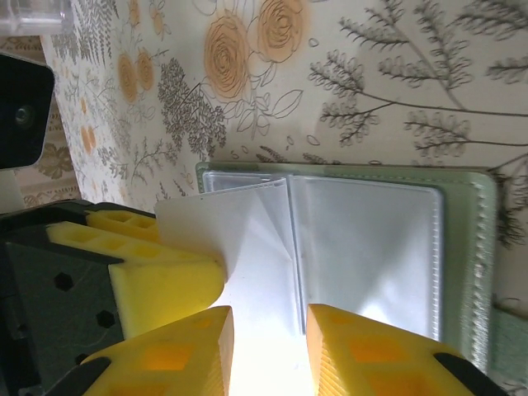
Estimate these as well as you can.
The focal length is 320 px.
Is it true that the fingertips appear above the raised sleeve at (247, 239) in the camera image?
No.

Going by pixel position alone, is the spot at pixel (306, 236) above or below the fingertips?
Above.

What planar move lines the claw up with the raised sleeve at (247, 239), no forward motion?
Left: 8 millimetres, then up: 7 millimetres.

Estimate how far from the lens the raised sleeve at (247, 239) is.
121 millimetres.

